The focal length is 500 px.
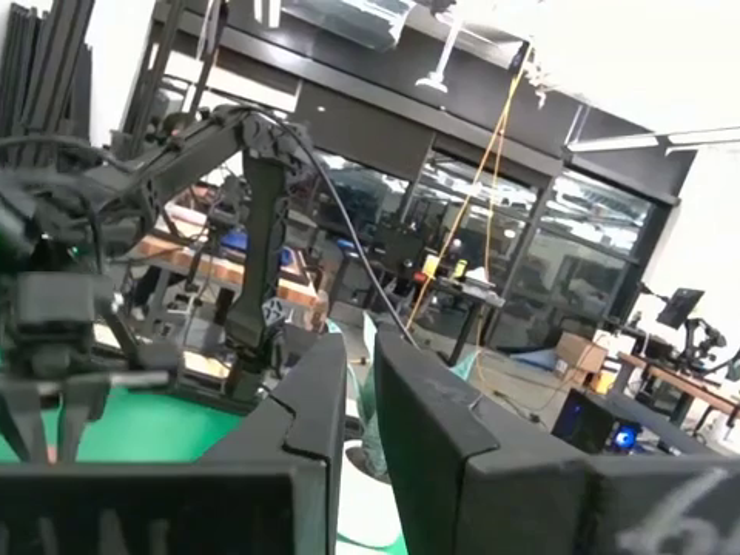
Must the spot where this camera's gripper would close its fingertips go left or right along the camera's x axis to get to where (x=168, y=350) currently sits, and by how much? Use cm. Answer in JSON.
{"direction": "left", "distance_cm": 15.2}

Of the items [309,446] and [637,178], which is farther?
[637,178]

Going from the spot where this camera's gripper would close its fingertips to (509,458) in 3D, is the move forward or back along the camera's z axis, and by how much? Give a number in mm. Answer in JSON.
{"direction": "back", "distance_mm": 52}

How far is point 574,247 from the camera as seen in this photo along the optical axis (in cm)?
546.1

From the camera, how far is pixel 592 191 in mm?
5347

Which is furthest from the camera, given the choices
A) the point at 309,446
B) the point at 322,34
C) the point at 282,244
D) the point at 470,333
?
the point at 470,333

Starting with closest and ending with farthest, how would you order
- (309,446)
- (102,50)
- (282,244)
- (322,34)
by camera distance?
(309,446)
(282,244)
(102,50)
(322,34)

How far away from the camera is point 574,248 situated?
5.461 m

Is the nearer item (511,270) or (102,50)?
(102,50)

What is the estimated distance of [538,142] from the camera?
507.2 cm

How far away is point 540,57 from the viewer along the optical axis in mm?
4414

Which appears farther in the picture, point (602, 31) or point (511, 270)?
point (511, 270)

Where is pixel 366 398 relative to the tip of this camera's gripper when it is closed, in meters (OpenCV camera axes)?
(-0.005, 0.110, 0.422)

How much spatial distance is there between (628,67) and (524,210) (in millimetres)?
1586

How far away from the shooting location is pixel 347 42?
4.563 meters

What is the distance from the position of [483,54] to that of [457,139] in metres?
0.777

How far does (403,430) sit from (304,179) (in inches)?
21.92

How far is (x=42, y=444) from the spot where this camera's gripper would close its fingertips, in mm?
283

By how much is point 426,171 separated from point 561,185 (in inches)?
56.32

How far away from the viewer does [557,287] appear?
18.151ft

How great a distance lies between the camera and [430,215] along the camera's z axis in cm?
506.1

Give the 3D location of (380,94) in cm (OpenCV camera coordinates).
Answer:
(8.6, -171.5, 471.9)

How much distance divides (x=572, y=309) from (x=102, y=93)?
4979mm

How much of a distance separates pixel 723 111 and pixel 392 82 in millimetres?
2663

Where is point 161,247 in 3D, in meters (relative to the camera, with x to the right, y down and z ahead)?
(-0.725, -0.104, 1.677)

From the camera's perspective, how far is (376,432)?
533 mm

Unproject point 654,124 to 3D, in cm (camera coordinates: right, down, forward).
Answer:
(257.4, -139.7, 478.0)
